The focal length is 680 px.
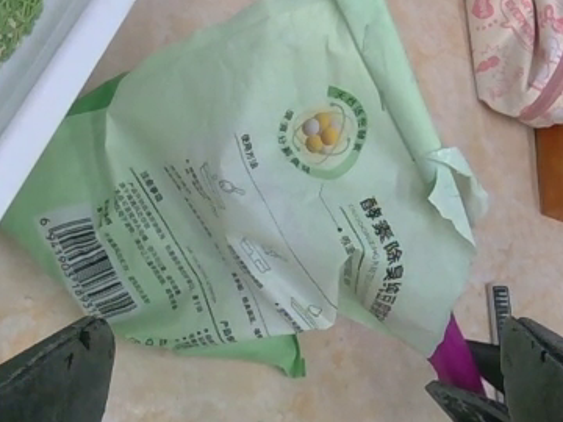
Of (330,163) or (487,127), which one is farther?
(487,127)

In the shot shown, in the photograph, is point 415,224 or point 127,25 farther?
point 127,25

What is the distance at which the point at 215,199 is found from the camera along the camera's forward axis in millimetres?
343

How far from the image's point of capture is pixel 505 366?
143mm

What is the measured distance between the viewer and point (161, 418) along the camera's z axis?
418 mm

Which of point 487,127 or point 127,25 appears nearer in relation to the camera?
point 127,25

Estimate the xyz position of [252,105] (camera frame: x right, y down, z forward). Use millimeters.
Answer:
(-14, -51, 332)

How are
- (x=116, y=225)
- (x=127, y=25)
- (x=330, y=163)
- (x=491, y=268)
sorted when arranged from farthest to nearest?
(x=491, y=268) → (x=127, y=25) → (x=116, y=225) → (x=330, y=163)

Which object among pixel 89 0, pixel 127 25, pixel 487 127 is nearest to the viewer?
pixel 89 0

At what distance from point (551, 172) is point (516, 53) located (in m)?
0.132

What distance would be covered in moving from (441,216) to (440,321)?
74 mm

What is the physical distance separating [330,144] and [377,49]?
51 mm

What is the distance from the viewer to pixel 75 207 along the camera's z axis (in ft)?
1.204

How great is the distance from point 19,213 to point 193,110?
113mm

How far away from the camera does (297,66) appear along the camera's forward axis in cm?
33.5

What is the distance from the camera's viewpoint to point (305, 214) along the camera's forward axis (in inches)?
13.28

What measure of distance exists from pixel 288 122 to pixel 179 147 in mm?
56

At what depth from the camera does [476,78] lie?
69.3 cm

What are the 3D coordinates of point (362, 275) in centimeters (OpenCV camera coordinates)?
(4.3, 3.5, 36.1)

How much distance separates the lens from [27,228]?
365 mm

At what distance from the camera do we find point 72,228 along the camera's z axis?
0.365m

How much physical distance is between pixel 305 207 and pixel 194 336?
0.101 m

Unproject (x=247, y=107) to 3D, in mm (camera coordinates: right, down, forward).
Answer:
(-16, -50, 331)
